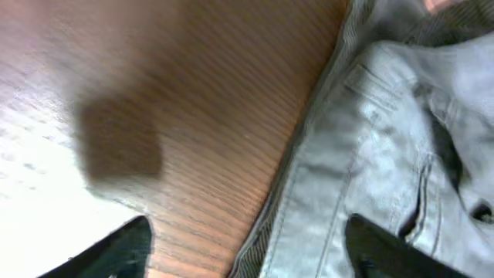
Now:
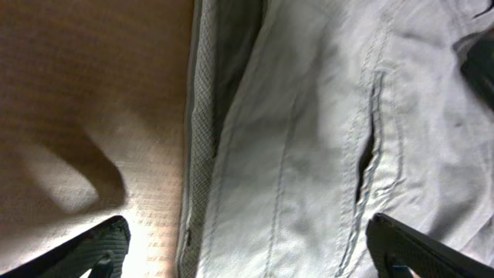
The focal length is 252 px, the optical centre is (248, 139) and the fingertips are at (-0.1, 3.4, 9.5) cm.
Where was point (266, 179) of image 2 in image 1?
[321, 215]
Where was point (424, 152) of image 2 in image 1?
[455, 235]
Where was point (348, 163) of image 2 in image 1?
[392, 225]
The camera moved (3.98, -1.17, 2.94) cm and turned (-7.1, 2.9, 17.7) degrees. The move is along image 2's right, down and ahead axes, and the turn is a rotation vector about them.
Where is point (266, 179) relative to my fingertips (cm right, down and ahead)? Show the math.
Same point in image 1: (321, 215)
Lens distortion: small
Without the rotation = (321, 215) rotated by (7.1, -2.9, -17.7) degrees = (320, 159)
Disparity in x = 320 − 266 = 54 px
Pixels from centre = 320 − 248 = 72 px
Depth = (focal length × move right − pixels from centre × move ahead) ÷ disparity = (252 × 3.98 − 72 × 2.94) ÷ 54 = (1002.96 − 211.68) ÷ 54 = 791.28 ÷ 54 = 14.7 cm
Right of the camera = (x − centre x) × depth ÷ focal length = (266 − 248) × 14.7 ÷ 252 = 1.0 cm
Down from the camera = (y − centre y) × depth ÷ focal length = (179 − 139) × 14.7 ÷ 252 = 2.3 cm
Offset = (right, down, depth) − fingertips = (1.0, 2.3, 14.7) − (-0.1, 3.4, 9.5) = (1.1, -1.1, 5.2) cm
If I closed now, would that point be between the fingertips? no
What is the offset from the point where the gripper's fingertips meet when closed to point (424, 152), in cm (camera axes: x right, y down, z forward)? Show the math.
Same point in image 1: (455, 235)
Lens distortion: small
Without the rotation = (455, 235) rotated by (7.1, -2.9, -17.7) degrees = (444, 138)
Disparity in x = 444 − 424 = 20 px
Pixels from centre = 444 − 248 = 196 px
Depth = (focal length × move right − pixels from centre × move ahead) ÷ disparity = (252 × 3.98 − 196 × 2.94) ÷ 20 = (1002.96 − 576.24) ÷ 20 = 426.72 ÷ 20 = 21.3 cm
Right of the camera ≈ 15.1 cm
Down from the camera ≈ 1.1 cm
Offset = (right, down, depth) − fingertips = (15.1, 1.1, 21.3) − (-0.1, 3.4, 9.5) = (15.2, -2.3, 11.8) cm
If I closed now, would that point be between the fingertips? no
